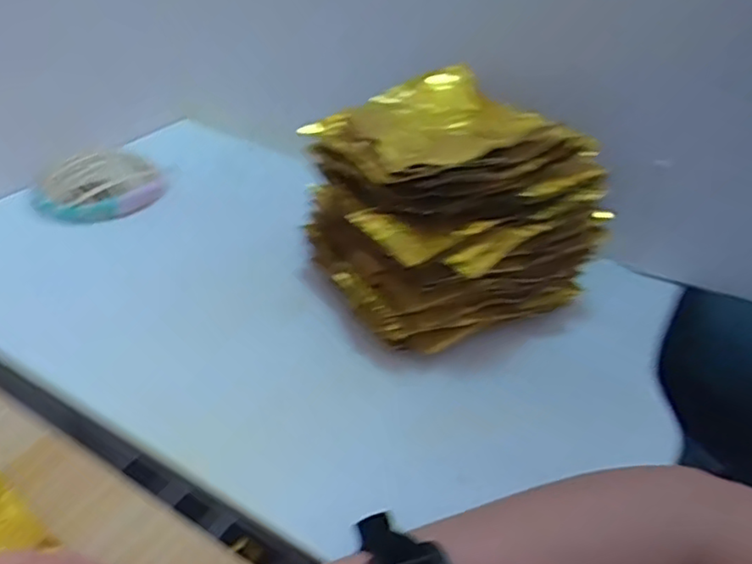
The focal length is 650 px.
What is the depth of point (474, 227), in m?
0.43
